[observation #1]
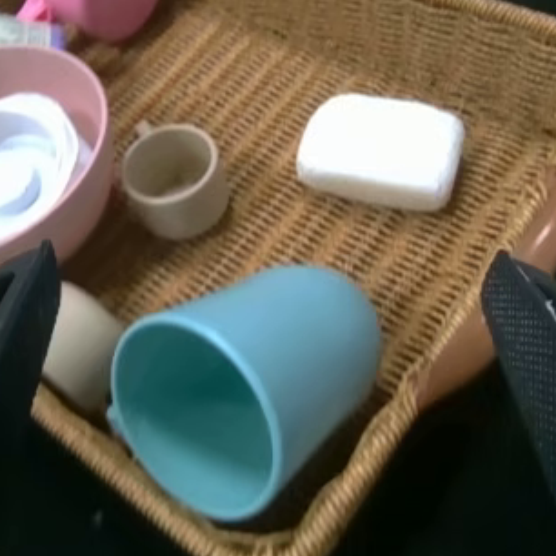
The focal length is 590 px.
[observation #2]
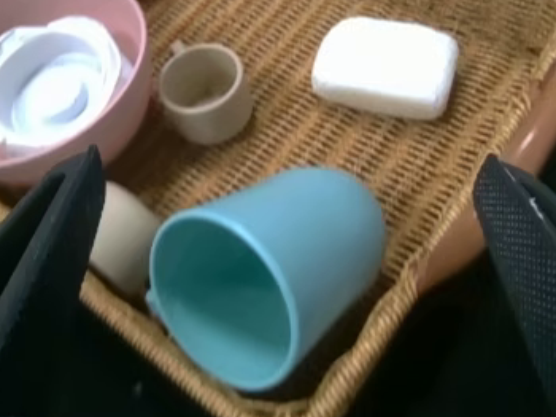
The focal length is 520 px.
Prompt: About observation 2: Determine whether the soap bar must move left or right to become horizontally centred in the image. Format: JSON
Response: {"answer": "left"}

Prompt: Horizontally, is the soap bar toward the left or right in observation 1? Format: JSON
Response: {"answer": "right"}

